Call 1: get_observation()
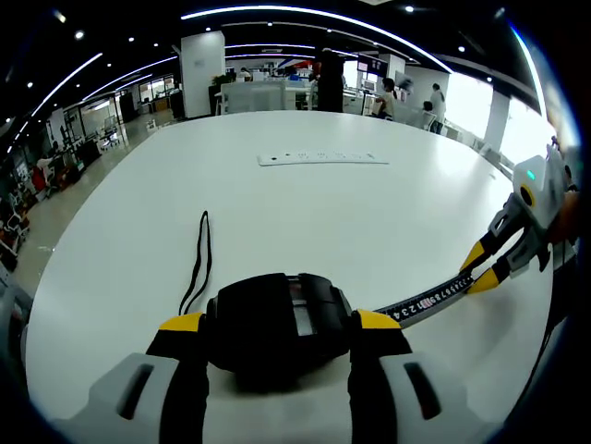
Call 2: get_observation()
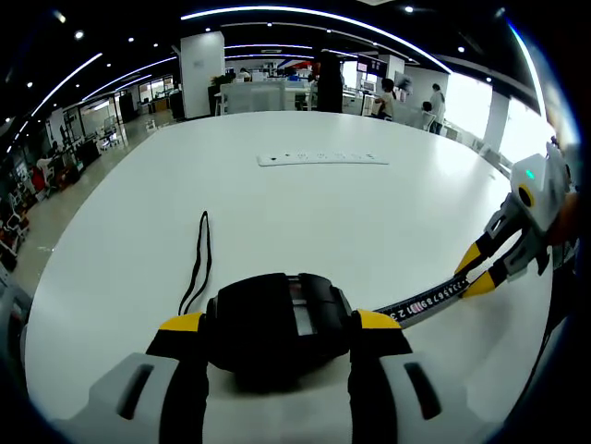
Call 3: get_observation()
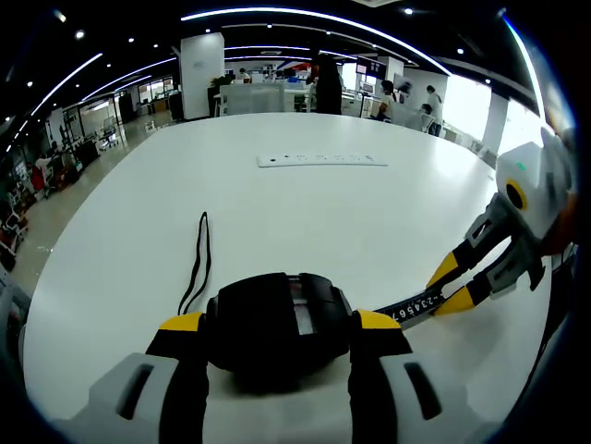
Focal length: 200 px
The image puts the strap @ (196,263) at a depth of 18.0cm.
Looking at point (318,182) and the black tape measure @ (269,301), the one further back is point (318,182).
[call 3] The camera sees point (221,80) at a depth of 247.0cm.
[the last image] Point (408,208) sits 27.7cm from the camera.
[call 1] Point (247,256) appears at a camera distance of 19.7cm.
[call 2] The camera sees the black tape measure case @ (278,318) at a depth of 7.4cm.
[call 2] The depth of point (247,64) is 418.6cm.
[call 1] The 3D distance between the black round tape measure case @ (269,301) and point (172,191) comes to 29.1cm.
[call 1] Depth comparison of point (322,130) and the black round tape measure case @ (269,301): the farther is point (322,130).
